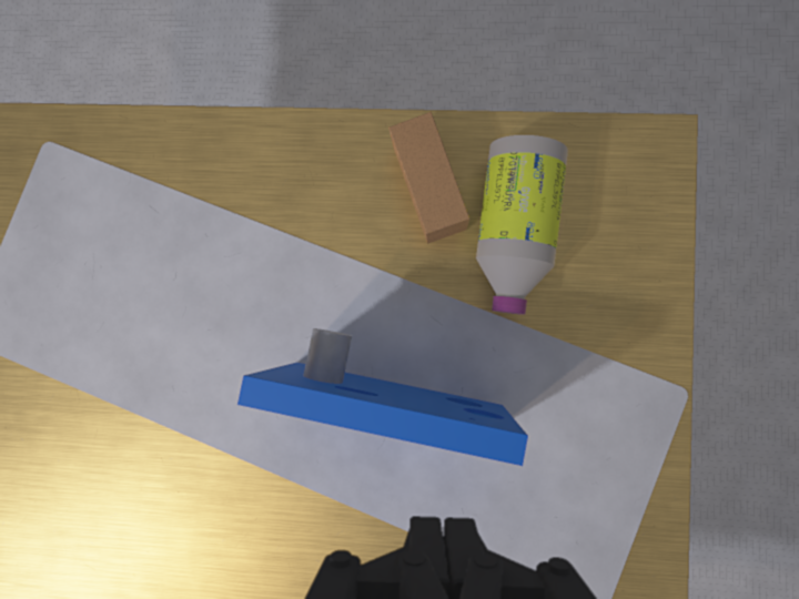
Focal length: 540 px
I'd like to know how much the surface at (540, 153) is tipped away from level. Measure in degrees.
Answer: 11°.
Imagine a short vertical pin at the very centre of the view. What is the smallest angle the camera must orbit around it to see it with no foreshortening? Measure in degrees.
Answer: 85°.
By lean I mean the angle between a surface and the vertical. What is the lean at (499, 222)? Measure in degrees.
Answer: 54°.
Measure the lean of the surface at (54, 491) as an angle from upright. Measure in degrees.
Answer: 90°.
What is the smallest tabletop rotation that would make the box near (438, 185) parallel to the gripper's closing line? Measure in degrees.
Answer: 69°.
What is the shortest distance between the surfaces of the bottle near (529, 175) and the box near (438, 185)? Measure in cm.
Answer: 1 cm.
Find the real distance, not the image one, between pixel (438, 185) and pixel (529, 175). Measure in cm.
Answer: 8 cm.
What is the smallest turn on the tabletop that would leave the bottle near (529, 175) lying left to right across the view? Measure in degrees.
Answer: 83°.
